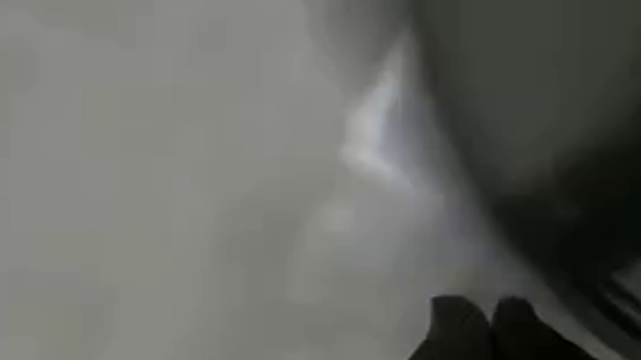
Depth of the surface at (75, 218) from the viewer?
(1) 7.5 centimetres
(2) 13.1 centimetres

(2) 13.1 centimetres

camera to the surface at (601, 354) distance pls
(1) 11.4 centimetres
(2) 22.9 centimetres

(1) 11.4 centimetres

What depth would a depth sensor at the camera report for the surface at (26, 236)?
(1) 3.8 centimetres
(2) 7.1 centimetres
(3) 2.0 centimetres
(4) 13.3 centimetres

(4) 13.3 centimetres

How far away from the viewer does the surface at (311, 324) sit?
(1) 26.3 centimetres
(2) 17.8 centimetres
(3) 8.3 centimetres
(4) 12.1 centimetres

(4) 12.1 centimetres

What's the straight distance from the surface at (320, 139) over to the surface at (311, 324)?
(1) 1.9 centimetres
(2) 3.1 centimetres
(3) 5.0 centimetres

(2) 3.1 centimetres

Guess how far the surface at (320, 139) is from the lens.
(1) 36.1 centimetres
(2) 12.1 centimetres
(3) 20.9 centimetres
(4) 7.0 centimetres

(2) 12.1 centimetres

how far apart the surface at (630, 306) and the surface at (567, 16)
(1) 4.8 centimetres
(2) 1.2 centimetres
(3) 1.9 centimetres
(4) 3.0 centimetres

(1) 4.8 centimetres

